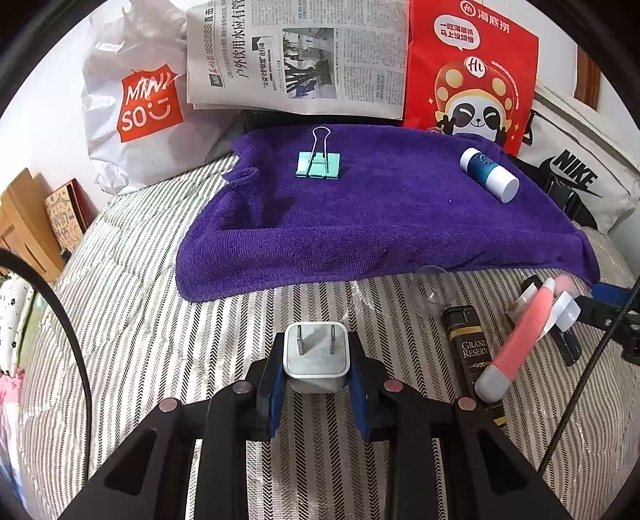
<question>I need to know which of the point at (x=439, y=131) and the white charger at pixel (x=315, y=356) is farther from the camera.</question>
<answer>the point at (x=439, y=131)</answer>
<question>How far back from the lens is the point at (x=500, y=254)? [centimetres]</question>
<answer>13.5 centimetres</answer>
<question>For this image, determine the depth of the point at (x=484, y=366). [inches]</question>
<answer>4.0 inches</answer>
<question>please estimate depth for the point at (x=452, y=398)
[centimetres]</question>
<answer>10.2 centimetres</answer>
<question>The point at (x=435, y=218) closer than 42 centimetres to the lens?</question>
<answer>yes</answer>
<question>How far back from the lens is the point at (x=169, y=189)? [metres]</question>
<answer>0.249 metres</answer>
